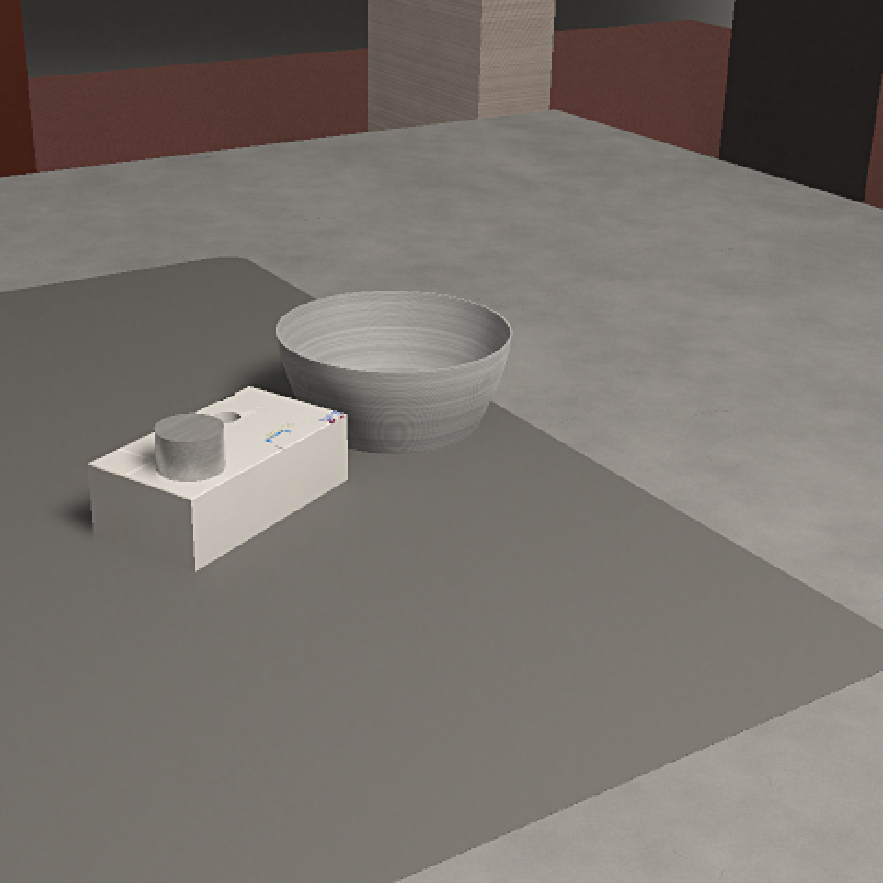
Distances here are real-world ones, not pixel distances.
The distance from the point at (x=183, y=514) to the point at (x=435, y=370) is 5.9 inches.
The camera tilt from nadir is 65 deg.
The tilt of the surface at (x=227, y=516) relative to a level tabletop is 90 deg.
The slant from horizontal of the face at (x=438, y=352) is 70 deg.
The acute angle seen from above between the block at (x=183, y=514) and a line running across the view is 57 deg.
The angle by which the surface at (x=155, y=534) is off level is 90 deg.
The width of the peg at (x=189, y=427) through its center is 1.2 inches.
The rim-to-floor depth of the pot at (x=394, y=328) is 1.8 inches.
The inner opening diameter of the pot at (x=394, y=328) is 4.6 inches.
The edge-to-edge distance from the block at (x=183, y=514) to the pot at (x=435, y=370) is 0.6 inches.
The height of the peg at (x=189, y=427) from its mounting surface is 0.7 inches.
